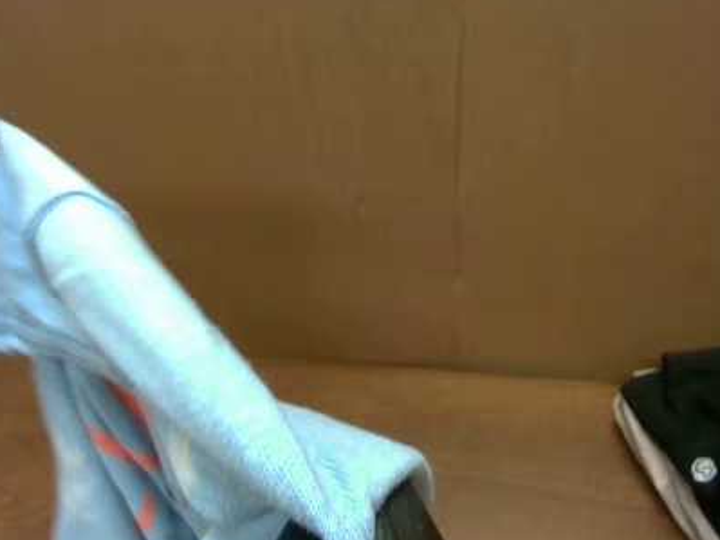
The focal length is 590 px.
Tell me the distance between the camera and the spot at 369,208.
621 millimetres.
What is the depth value of the spot at 713,441?
488 millimetres.
how far away is the spot at 369,208 from the spot at 706,416
370 millimetres.
I'd like to know the distance between the spot at 163,217 and the spot at 453,147.
339 millimetres.
What is the distance between the camera and the spot at 350,53?
521 millimetres.
in the picture how much farther away the spot at 163,217 is than the spot at 641,111
155 millimetres.
Estimate the camera's range to the spot at 706,416.
511 millimetres.
